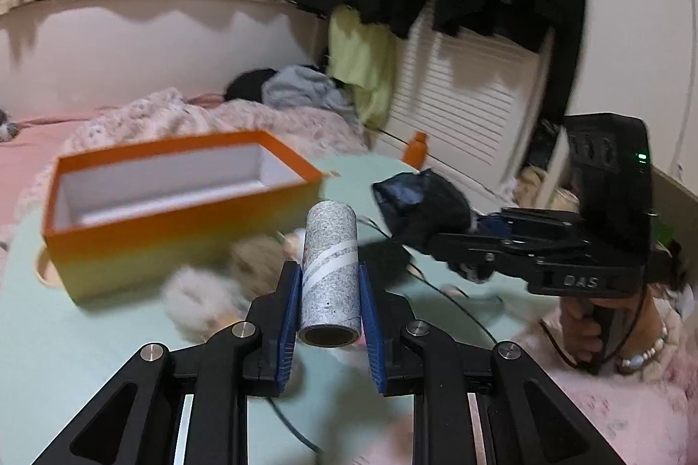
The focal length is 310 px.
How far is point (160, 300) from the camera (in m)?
0.200
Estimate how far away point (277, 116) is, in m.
1.099
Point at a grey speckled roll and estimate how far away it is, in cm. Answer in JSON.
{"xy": [329, 294], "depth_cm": 10.2}
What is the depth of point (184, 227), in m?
0.203
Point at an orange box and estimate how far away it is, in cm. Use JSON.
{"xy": [145, 234], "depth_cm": 18.3}
